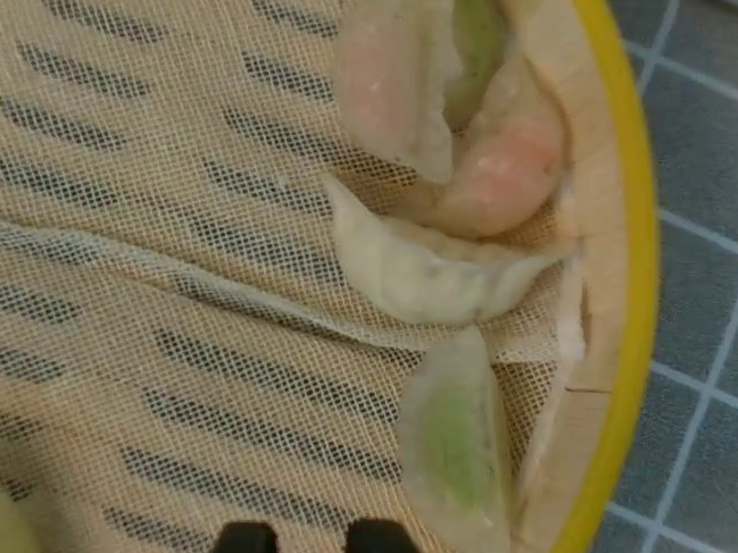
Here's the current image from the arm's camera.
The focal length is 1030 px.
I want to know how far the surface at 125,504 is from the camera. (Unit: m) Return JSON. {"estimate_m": 0.24}
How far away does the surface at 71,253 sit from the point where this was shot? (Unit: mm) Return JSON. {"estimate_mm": 243}
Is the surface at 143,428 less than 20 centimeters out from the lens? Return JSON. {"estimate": false}
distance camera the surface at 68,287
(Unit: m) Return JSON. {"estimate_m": 0.24}
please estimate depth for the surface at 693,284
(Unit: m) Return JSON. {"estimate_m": 0.28}
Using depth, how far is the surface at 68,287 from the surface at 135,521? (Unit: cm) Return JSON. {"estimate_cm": 6}
